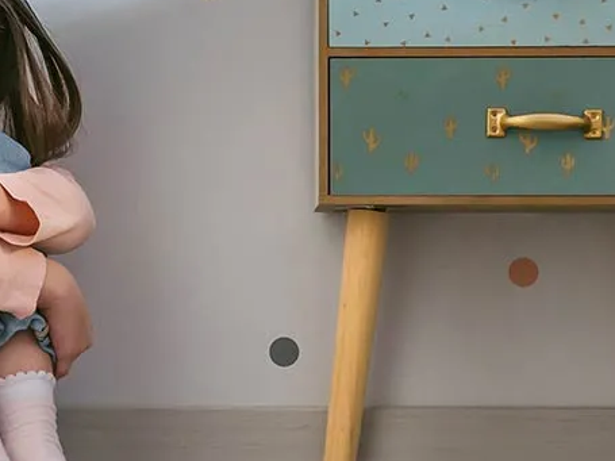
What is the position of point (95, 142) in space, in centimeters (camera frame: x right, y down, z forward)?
(-22, -9, 166)

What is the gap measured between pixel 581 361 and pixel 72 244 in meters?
0.57

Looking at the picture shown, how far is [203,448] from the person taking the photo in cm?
166

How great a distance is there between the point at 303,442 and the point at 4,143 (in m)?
0.46

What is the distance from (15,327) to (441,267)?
51 centimetres

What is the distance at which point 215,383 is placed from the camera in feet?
5.47

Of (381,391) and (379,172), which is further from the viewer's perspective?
(381,391)

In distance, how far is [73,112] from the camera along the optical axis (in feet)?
5.11

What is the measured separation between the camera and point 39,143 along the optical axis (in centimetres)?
154

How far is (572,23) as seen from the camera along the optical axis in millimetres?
1415

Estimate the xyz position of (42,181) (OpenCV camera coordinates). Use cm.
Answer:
(-23, -4, 140)

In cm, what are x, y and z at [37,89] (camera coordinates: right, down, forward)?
(-26, -13, 153)

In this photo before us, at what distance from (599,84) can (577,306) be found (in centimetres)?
35

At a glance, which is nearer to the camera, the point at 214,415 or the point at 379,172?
the point at 379,172

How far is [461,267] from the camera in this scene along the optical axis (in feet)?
5.53

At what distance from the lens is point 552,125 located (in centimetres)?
139

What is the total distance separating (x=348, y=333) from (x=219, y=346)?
231 millimetres

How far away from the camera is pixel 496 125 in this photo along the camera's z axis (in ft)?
4.60

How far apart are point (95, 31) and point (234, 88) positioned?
0.16 m

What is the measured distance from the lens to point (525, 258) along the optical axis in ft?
5.55

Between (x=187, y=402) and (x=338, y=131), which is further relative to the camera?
(x=187, y=402)
